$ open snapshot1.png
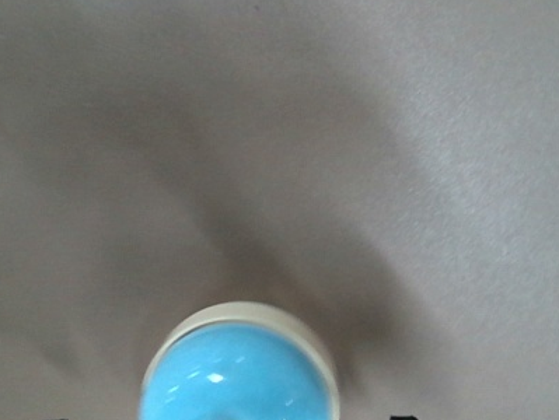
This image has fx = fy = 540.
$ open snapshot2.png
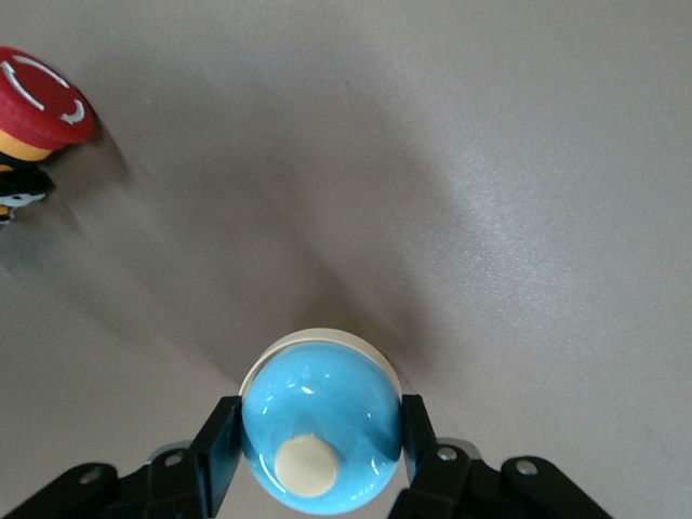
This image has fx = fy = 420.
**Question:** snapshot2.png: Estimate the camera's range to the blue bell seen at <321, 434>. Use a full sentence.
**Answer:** The depth of the blue bell seen at <321, 434> is 5.0 inches.

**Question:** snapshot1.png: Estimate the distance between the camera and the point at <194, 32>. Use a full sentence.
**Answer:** The picture puts the point at <194, 32> at a depth of 6.4 inches.

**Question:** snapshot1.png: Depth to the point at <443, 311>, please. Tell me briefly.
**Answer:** The point at <443, 311> sits 6.8 inches from the camera.

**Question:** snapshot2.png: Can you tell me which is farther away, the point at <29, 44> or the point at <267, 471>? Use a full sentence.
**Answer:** Ranking the point at <29, 44> and the point at <267, 471> by depth, the farther comes out as the point at <29, 44>.

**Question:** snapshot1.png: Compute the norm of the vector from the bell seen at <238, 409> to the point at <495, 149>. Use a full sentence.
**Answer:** In the real scene, the bell seen at <238, 409> and the point at <495, 149> are separated by 4.1 inches, point to point.

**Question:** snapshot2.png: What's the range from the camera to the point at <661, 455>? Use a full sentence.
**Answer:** The camera's distance to the point at <661, 455> comes out to 6.9 inches.

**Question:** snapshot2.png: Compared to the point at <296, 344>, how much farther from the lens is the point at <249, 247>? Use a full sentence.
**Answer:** Measured from the camera, the point at <249, 247> sits behind the point at <296, 344> by 1.0 inches.

